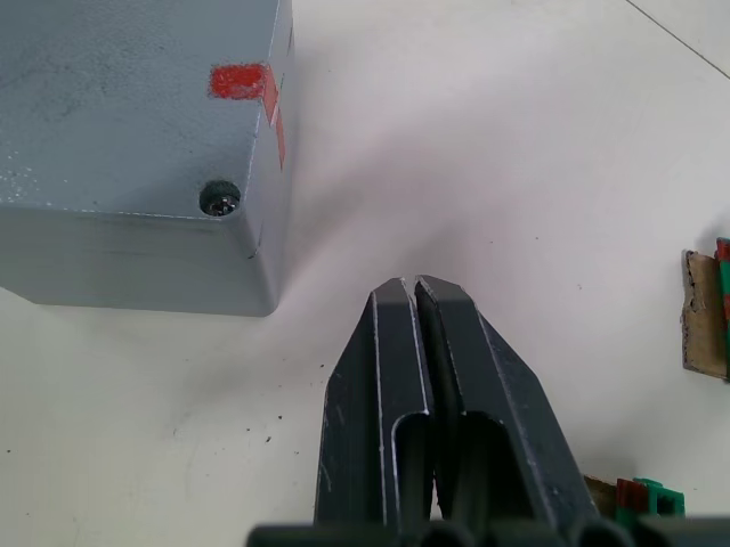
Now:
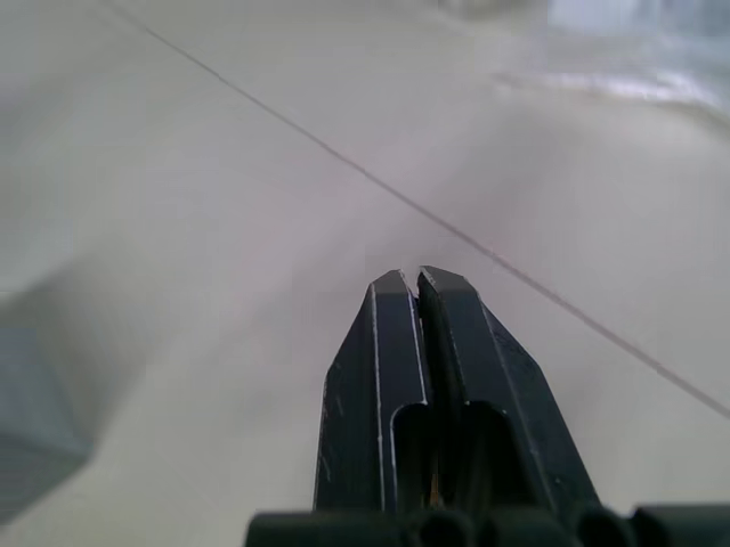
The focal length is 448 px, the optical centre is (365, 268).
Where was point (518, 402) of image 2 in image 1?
on the gripper
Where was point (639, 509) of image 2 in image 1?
on the gripper
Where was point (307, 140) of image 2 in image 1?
out of view
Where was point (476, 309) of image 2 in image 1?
on the gripper
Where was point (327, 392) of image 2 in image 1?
on the gripper
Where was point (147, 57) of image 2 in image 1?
out of view
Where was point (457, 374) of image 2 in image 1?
on the gripper
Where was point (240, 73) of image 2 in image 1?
out of view
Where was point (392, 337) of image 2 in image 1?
on the gripper
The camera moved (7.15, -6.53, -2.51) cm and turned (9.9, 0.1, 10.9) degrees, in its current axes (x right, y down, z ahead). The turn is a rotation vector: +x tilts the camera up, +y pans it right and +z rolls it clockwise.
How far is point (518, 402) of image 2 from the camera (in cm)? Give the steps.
In image 1: it moves with the camera, so can't triangulate
Estimated depth ~ 6.0 cm
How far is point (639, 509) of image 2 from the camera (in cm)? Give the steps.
In image 1: it moves with the camera, so can't triangulate
Estimated depth ~ 5.4 cm
